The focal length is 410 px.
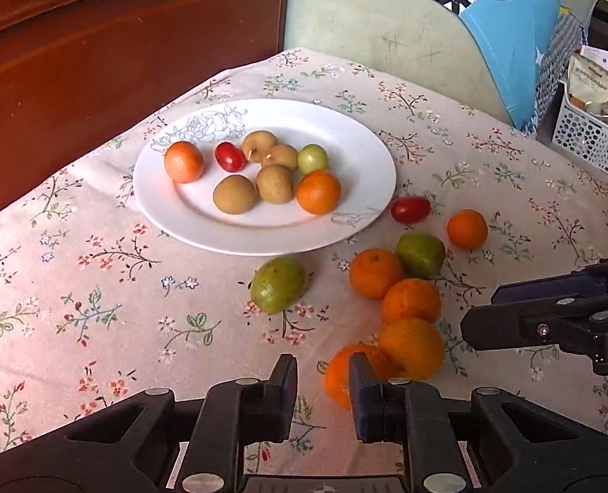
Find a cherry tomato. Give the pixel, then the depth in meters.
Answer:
[230, 155], 0.310 meters

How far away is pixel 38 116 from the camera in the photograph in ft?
0.92

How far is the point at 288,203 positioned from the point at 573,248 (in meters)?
0.24

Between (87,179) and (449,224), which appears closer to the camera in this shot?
(449,224)

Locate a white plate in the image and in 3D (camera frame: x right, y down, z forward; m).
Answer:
(357, 158), at (0.044, -0.073, 0.334)

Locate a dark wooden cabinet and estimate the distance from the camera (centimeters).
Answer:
[103,37], 29.5 centimeters

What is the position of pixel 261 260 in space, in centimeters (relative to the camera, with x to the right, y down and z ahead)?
(-2.7, 0.9, 26.2)

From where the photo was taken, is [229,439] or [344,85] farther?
[344,85]

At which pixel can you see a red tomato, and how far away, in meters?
(409, 209), 0.288 meters

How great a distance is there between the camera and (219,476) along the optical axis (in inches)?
2.35

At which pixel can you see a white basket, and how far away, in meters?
(601, 142), 0.999 meters

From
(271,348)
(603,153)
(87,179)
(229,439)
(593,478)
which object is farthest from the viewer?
(603,153)

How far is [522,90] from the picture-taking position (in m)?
0.38

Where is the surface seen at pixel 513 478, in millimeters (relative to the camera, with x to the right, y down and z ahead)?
(34, 38, 54)

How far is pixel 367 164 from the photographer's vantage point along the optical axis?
32.7 centimetres

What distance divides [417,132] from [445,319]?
8.32 inches

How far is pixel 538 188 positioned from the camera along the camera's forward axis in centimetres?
33.9

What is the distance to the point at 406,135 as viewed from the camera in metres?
0.38

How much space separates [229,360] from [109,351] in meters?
0.07

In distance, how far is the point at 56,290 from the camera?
23.0 cm

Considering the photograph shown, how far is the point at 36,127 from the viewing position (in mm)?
285

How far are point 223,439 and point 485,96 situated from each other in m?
0.45
